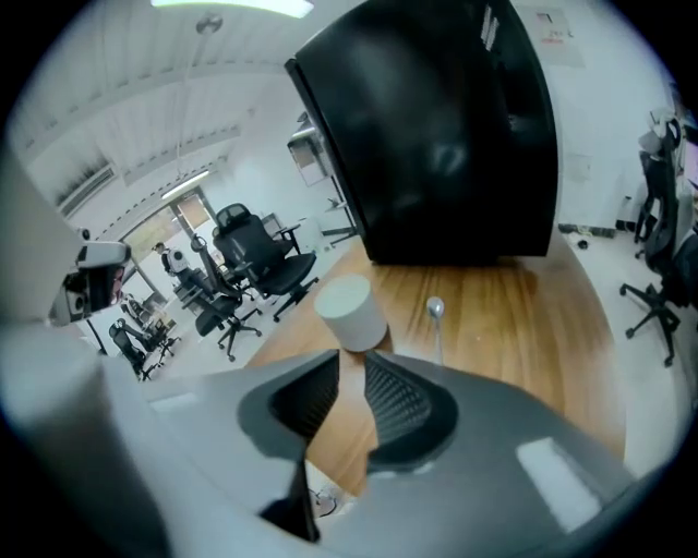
Judging from the image, how far is the point at (233, 279) from the container seen at (352, 312)?
[A] 252.6 cm
[B] 117.2 cm
[C] 54.3 cm
=> [A] 252.6 cm
Is the container seen at (352, 312) more remote from the camera than the point at (307, 339)?
[A] No
[B] Yes
=> [A] No
The spoon seen at (436, 310) — depth?
[A] 45.0 cm
[B] 87.4 cm
[C] 23.1 cm
[D] 170.0 cm
=> [C] 23.1 cm
camera distance: the point at (473, 273) less than the point at (233, 342)?
[A] Yes
[B] No
=> [A] Yes
Of the point at (343, 263) and the point at (205, 262), which lies nearer to the camera?
[A] the point at (205, 262)
[B] the point at (343, 263)
=> [B] the point at (343, 263)
